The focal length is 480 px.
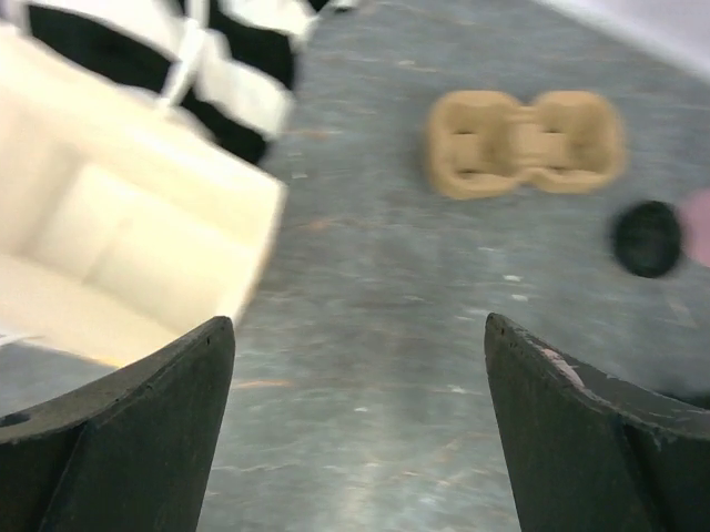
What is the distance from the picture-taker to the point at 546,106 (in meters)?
0.50

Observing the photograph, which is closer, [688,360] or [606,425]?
[606,425]

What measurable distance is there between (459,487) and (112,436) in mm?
510

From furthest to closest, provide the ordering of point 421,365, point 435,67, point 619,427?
point 435,67 > point 421,365 > point 619,427

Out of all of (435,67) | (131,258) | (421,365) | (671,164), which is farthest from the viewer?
(671,164)

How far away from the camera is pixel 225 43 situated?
1.505 feet

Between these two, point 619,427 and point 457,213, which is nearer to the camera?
point 619,427

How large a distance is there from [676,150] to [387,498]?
562 mm

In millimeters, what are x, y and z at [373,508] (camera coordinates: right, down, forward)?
(19, 253, 497)

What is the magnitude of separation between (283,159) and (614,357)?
0.45m

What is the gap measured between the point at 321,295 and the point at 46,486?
1.465 feet

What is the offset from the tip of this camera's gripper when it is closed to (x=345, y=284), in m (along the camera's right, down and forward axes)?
(-0.011, 0.000, 0.365)

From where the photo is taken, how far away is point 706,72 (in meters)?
0.63

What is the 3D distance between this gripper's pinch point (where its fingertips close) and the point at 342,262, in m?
0.37

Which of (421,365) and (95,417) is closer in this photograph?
(95,417)

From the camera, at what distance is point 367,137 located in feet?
1.75

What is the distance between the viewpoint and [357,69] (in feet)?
1.77

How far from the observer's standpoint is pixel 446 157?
1.546 ft

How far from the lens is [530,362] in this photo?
4.18 inches

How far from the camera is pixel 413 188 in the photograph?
53.8 cm

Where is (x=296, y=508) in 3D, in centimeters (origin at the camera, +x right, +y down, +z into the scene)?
(-5.9, 24.5, 48.2)

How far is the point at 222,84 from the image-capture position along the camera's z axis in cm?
45.5

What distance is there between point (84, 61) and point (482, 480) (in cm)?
58.1

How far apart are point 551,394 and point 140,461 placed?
79 millimetres

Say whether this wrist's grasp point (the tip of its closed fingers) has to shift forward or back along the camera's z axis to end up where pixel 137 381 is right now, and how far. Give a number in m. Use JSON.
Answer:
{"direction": "back", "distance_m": 0.054}

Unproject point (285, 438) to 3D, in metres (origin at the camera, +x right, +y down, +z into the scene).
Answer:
(-0.070, 0.175, 0.487)

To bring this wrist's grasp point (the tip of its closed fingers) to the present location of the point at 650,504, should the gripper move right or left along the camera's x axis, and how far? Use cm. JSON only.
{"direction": "right", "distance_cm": 3.9}
